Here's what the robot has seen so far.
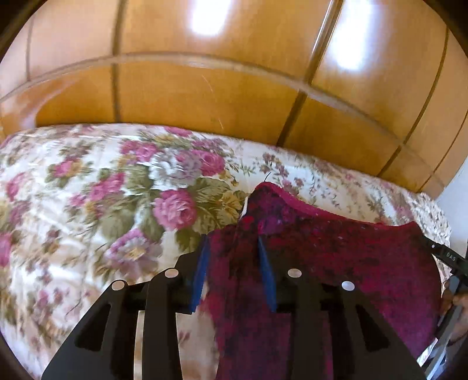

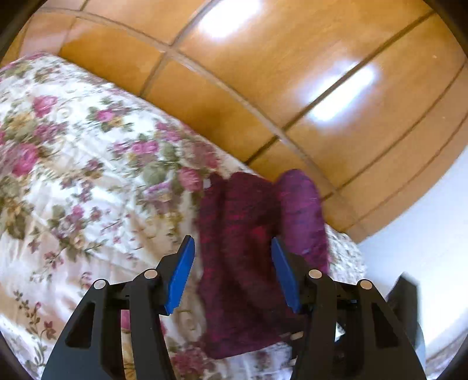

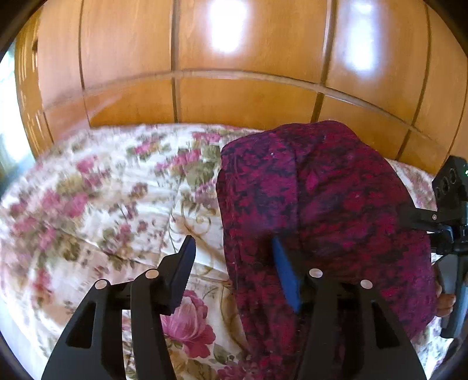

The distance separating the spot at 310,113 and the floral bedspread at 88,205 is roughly 0.560 metres.
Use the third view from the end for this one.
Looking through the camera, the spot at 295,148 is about 0.414 metres away.
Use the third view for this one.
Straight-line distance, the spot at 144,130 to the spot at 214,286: 0.409 metres.
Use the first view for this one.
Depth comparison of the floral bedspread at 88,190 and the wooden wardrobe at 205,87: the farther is the wooden wardrobe.
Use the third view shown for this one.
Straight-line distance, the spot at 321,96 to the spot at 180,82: 0.385 metres.
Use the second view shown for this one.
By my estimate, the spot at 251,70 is 0.377 metres from the camera.
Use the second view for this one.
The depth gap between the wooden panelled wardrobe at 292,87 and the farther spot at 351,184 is 0.270 metres.
